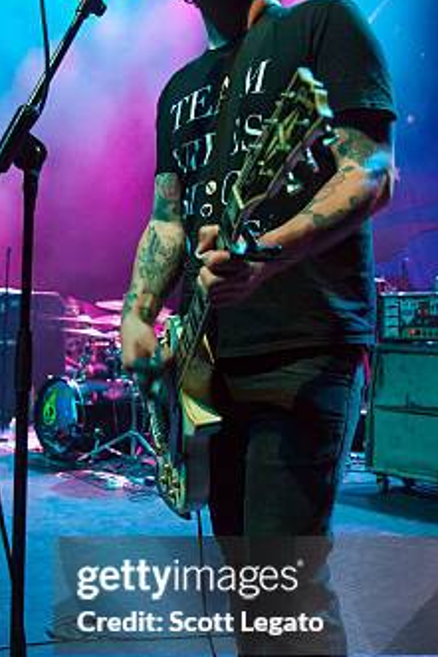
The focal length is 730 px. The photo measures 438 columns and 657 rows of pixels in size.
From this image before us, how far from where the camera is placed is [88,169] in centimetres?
1299

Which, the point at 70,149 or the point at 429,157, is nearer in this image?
the point at 429,157

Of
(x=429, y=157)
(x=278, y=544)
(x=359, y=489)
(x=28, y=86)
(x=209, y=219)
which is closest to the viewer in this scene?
(x=278, y=544)

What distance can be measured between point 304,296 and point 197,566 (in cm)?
243

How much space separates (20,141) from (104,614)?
2148mm

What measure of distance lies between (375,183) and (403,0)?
8.19 meters

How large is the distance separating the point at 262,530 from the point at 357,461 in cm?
524

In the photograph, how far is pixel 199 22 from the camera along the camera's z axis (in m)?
11.3

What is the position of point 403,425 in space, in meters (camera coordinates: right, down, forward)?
(1.29, 0.69, 5.27)

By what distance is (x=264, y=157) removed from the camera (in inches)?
55.4

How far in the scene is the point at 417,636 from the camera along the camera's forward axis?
109 inches

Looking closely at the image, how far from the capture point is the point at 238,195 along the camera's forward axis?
1444mm

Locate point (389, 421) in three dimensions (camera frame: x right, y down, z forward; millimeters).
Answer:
(1209, 676, 5350)

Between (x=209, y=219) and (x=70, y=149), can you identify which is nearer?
(x=209, y=219)

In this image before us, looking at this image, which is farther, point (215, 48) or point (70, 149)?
point (70, 149)

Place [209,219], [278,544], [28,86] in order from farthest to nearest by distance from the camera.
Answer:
[28,86]
[209,219]
[278,544]

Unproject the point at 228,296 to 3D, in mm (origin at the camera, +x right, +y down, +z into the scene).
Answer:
(16, -57, 1389)

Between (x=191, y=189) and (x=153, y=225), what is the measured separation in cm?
19

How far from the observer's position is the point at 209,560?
12.2 feet

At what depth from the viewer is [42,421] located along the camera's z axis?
6.18m

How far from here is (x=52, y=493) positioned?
5.05 meters

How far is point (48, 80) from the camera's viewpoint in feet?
5.72

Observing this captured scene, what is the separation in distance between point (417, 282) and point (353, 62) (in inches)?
275
